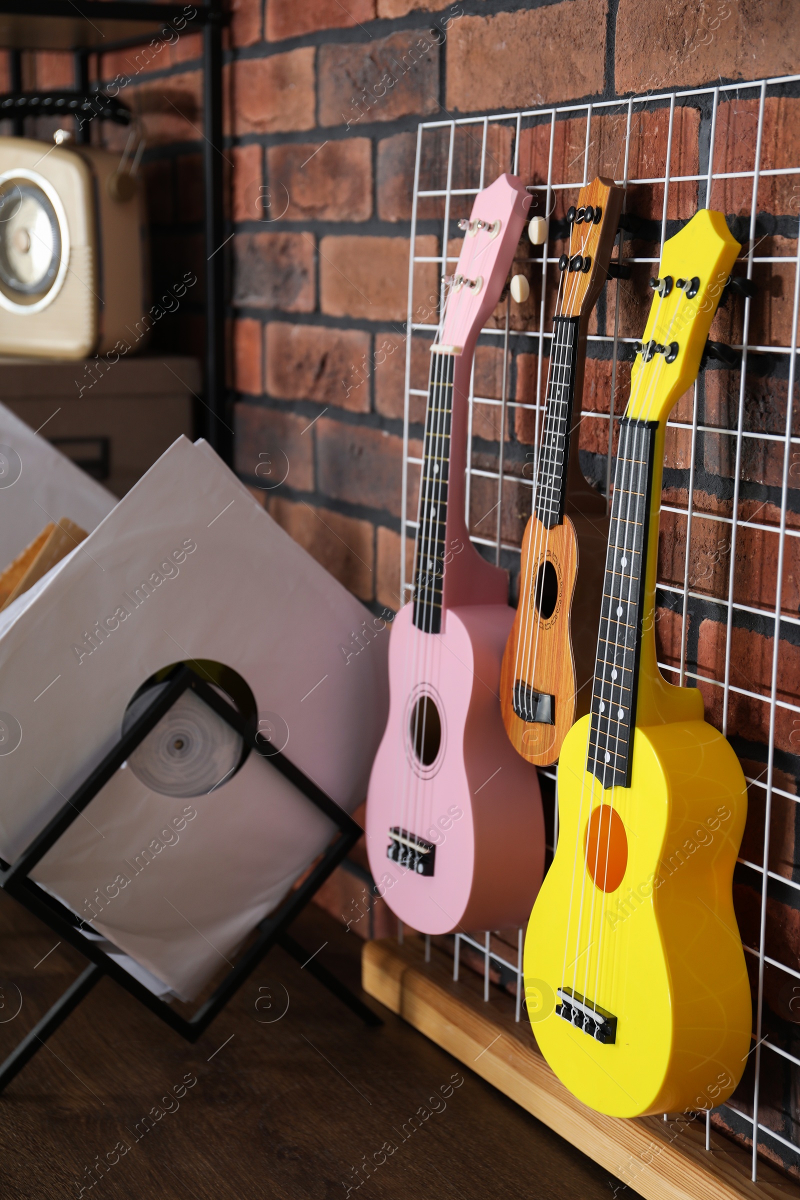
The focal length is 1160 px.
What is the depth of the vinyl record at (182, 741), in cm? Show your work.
Endpoints: (123, 731), (235, 731)
Real span ≈ 10.2 cm
Apparent span = 235 − 123 = 112 px
Distance = focal length × real span / apparent span = 1160 × 10.2 / 112 = 105.6 cm
